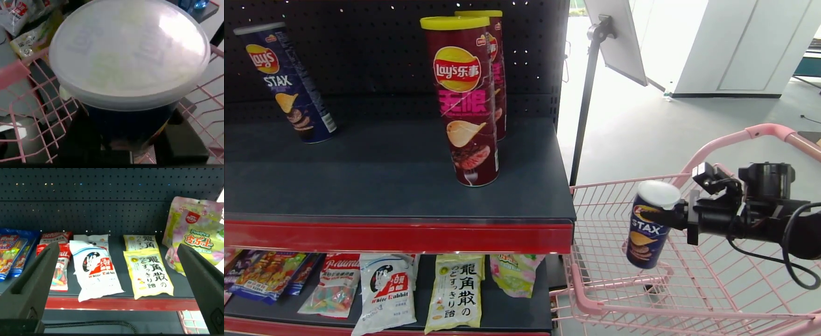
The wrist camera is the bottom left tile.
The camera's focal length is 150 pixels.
Input: In this image, is the candy bags seen at (96, 269) narrower than 50mm?
Output: nope
